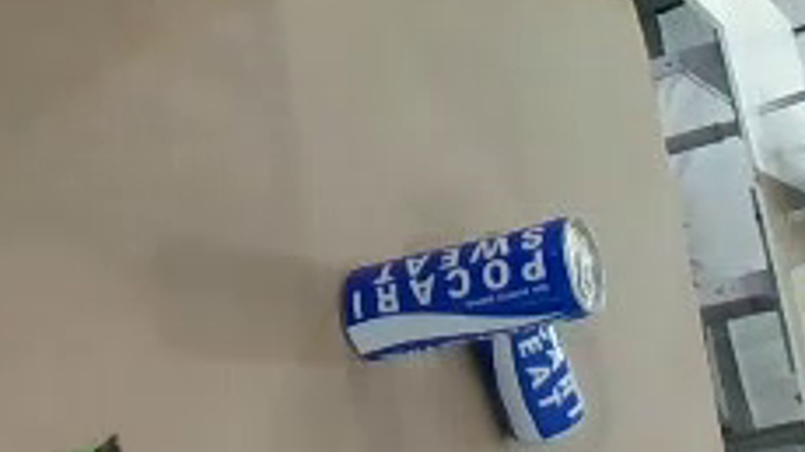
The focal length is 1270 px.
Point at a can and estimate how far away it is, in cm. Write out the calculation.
Location: (523, 278)
Edge pixels: (343, 316), (596, 262)
Size in pixels = sqrt((596 - 343)^2 + (316 - 262)^2) = 259 px
Real size: about 13.7 cm
Depth = focal length * real size / size in pixels = 1270 * 13.7 / 259 = 67.2 cm
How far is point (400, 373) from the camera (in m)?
0.705
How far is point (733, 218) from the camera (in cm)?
392.4
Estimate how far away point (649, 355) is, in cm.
111.0
